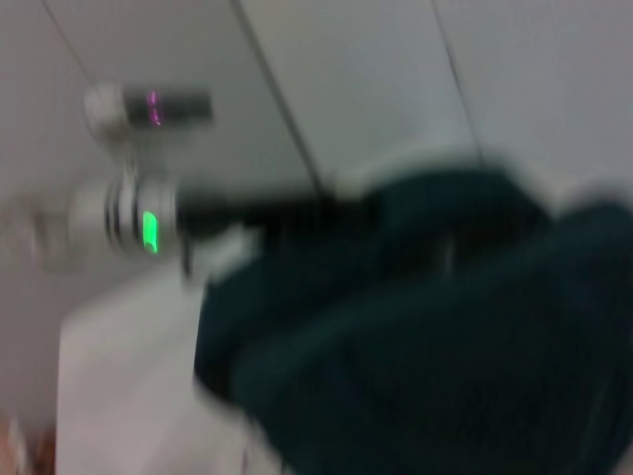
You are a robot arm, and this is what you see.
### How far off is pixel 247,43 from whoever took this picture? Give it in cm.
134 cm

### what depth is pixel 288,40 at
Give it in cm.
119 cm

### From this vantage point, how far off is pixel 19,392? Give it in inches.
56 in

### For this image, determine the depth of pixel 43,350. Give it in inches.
54 in

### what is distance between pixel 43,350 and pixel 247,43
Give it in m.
0.84 m

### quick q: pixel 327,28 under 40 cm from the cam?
No

